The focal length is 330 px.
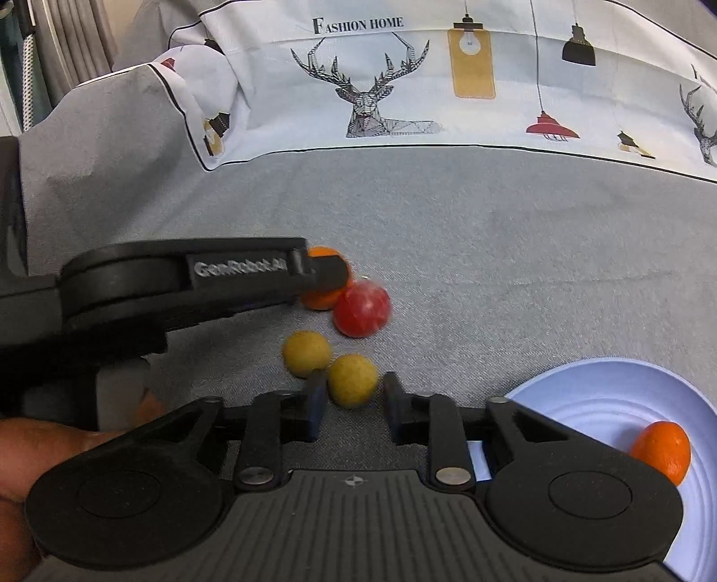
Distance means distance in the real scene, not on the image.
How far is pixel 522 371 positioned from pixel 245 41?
1.713 feet

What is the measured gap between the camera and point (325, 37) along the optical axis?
0.367 meters

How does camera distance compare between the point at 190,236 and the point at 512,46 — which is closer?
the point at 190,236

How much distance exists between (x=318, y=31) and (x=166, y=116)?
0.245m

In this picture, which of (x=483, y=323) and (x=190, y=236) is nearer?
(x=483, y=323)

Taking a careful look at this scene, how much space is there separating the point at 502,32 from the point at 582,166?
0.226 metres

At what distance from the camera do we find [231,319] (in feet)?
0.703

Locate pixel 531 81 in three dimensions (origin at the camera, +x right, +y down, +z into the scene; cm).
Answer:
(25.1, -31.2, 35.5)

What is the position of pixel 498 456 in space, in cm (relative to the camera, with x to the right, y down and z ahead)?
(3.5, 3.9, 7.1)

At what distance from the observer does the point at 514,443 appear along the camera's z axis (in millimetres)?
65

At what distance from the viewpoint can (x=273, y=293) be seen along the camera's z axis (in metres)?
0.109

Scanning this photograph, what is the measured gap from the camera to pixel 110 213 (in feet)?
0.810

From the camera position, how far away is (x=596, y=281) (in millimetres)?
195

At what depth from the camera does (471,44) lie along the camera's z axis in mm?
345

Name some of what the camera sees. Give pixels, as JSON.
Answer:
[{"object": "white printed band", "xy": [448, 80]}]

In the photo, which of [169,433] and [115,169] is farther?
[115,169]

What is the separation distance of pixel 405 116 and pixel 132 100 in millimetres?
341

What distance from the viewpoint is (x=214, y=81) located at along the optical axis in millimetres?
368
